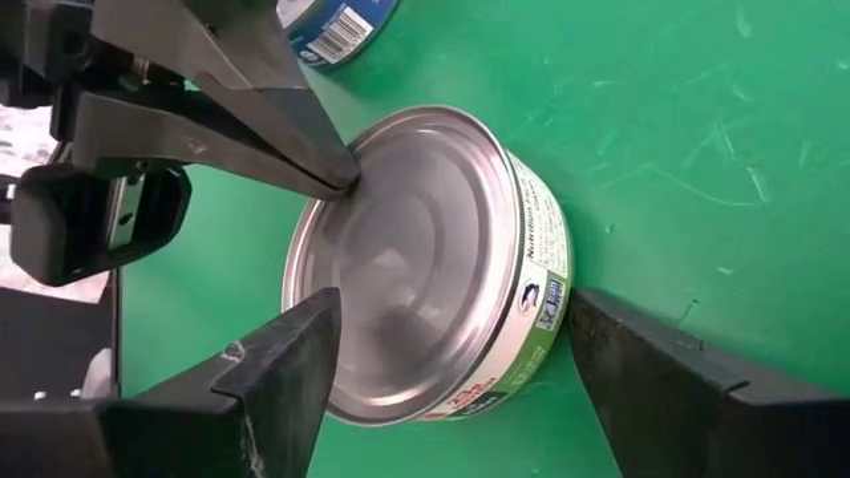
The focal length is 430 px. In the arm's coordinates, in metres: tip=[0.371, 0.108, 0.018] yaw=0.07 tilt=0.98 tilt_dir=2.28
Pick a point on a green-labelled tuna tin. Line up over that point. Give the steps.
Green-labelled tuna tin: at (441, 250)
Where the gripper would land: (464, 309)
Offset right in the image ≈ 0.000 m
Offset up in the image ≈ 0.014 m
Image right, in the arm's axes = (cos(yaw), sin(yaw)) = (cos(0.07), sin(0.07)) = (0.998, 0.070)
Image up, in the arm's axes = (-sin(yaw), cos(yaw)) = (-0.070, 0.998)
Move = offset right × image right + offset up × image up = 0.000 × (0.998, 0.070) + 0.014 × (-0.070, 0.998) = (-0.001, 0.014) m
New position = tip + move = (0.371, 0.108) + (-0.001, 0.014) = (0.370, 0.122) m
Distance to move = √((-0.001)² + 0.014²) = 0.014 m
Lined up before moving (within 0.02 m)? 0.014 < 0.02, so yes
